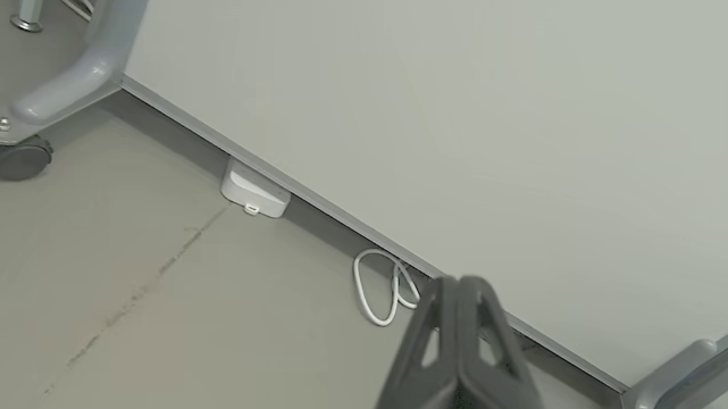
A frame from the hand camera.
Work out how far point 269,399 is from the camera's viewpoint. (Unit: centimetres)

63.4

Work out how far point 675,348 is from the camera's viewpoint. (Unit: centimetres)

80.8

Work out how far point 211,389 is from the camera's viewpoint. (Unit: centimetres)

61.2

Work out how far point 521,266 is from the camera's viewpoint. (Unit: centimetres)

80.0

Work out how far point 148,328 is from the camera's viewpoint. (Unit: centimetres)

63.1

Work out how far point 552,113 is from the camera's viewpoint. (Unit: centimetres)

67.6

